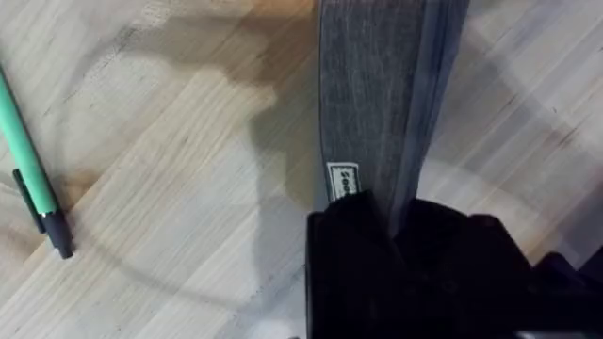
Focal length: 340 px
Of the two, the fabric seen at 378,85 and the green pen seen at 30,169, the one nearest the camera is the fabric.
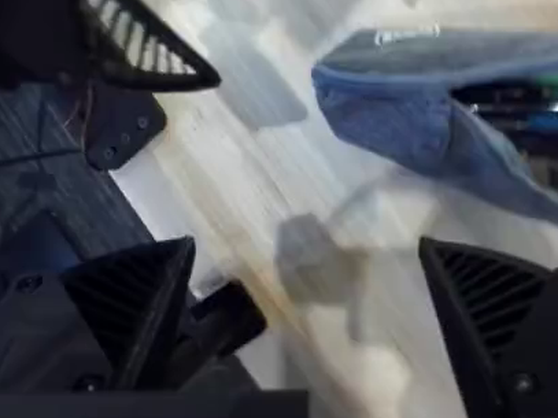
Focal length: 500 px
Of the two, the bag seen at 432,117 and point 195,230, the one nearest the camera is the bag seen at 432,117.
